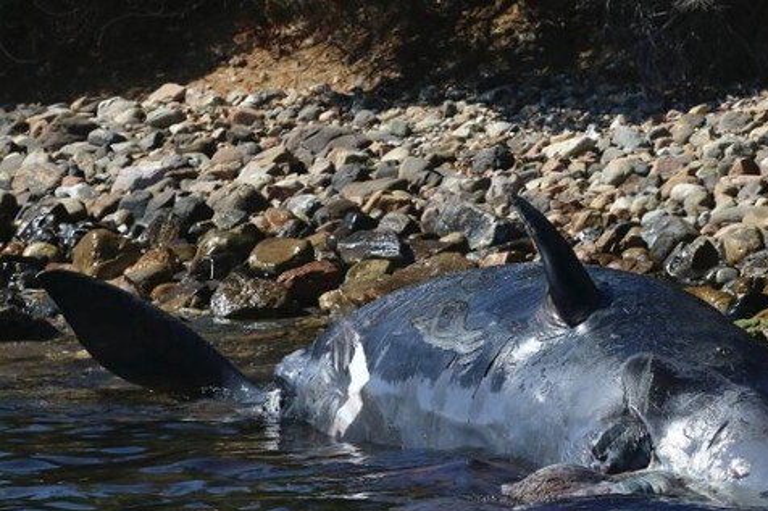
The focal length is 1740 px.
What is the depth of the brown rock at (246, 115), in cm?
1795.3
